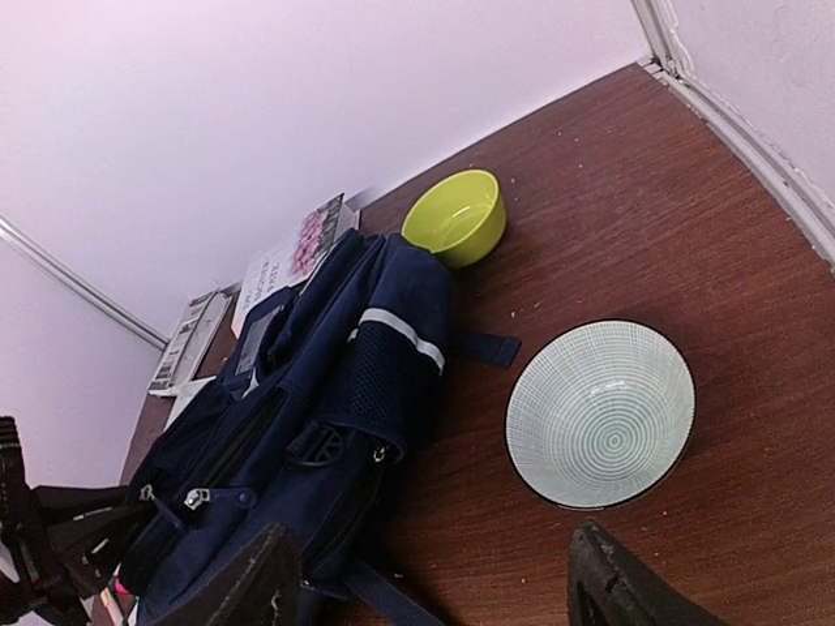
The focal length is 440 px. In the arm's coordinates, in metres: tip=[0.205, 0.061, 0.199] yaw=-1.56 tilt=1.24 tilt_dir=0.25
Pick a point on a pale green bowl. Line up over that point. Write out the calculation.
Pale green bowl: at (602, 411)
Spot straight below the gripper: (613, 587)
Offset right in the image ≈ 0.018 m (measured parallel to the ground, though from here the point appears left of the landing spot)
Offset up in the image ≈ 0.107 m
Image right, in the arm's axes = (cos(yaw), sin(yaw)) = (cos(-1.56), sin(-1.56)) = (0.011, -1.000)
Image up, in the arm's axes = (-sin(yaw), cos(yaw)) = (1.000, 0.011)
Move = offset right × image right + offset up × image up = 0.018 × (0.011, -1.000) + 0.107 × (1.000, 0.011) = (0.107, -0.017) m
Goal = tip + move = (0.205, 0.061) + (0.107, -0.017) = (0.312, 0.044) m
Distance to move = √(0.107² + (-0.017)²) = 0.108 m
Lined up to begin with (within 0.02 m)? 0.108 ≥ 0.02, so no
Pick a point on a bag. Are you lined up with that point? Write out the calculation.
Bag: at (300, 431)
Spot straight below the gripper: (613, 587)
Offset right in the image ≈ -0.152 m
Offset up in the image ≈ 0.107 m
Image right, in the arm's axes = (cos(yaw), sin(yaw)) = (cos(-1.56), sin(-1.56)) = (0.011, -1.000)
Image up, in the arm's axes = (-sin(yaw), cos(yaw)) = (1.000, 0.011)
Move = offset right × image right + offset up × image up = -0.152 × (0.011, -1.000) + 0.107 × (1.000, 0.011) = (0.105, 0.153) m
Goal = tip + move = (0.205, 0.061) + (0.105, 0.153) = (0.310, 0.214) m
Distance to move = √(0.105² + 0.153²) = 0.186 m
Lined up (within 0.02 m)? 0.186 ≥ 0.02, so no
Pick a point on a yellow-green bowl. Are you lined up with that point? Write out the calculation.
Yellow-green bowl: at (457, 215)
Spot straight below the gripper: (613, 587)
Offset right in the image ≈ -0.068 m
Offset up in the image ≈ 0.374 m
Image right, in the arm's axes = (cos(yaw), sin(yaw)) = (cos(-1.56), sin(-1.56)) = (0.011, -1.000)
Image up, in the arm's axes = (-sin(yaw), cos(yaw)) = (1.000, 0.011)
Move = offset right × image right + offset up × image up = -0.068 × (0.011, -1.000) + 0.374 × (1.000, 0.011) = (0.373, 0.072) m
Goal = tip + move = (0.205, 0.061) + (0.373, 0.072) = (0.578, 0.133) m
Distance to move = √(0.373² + 0.072²) = 0.380 m
Lined up (within 0.02 m)? 0.380 ≥ 0.02, so no
